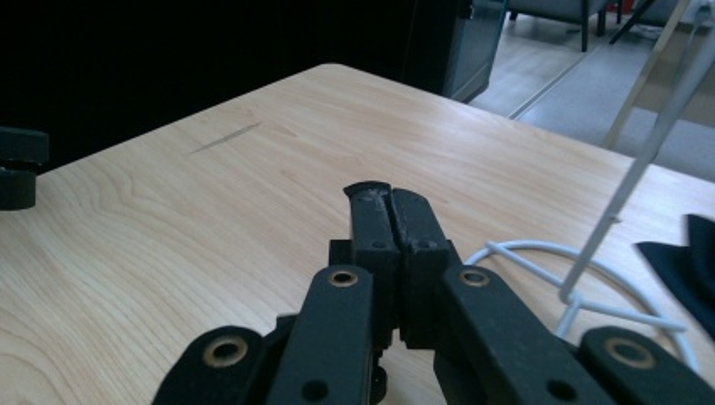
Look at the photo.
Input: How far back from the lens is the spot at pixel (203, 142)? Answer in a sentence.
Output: In this image, the depth of the spot at pixel (203, 142) is roughly 37.7 centimeters.
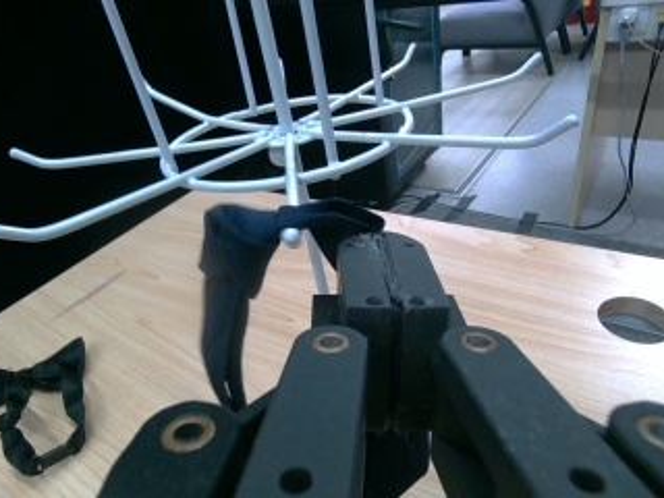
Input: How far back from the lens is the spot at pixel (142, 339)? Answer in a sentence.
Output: In this image, the depth of the spot at pixel (142, 339) is roughly 40.1 centimeters.
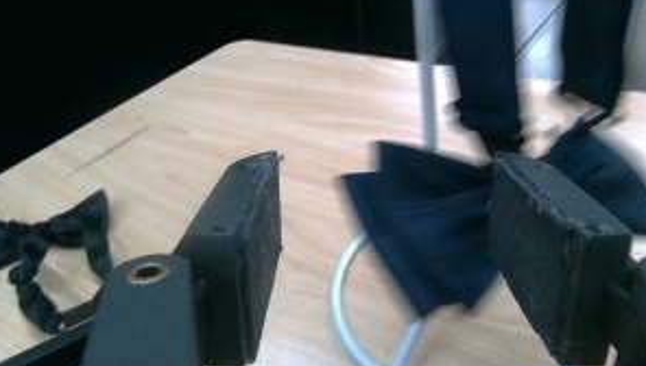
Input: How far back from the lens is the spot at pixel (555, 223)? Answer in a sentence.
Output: In this image, the depth of the spot at pixel (555, 223) is roughly 7.2 centimeters.
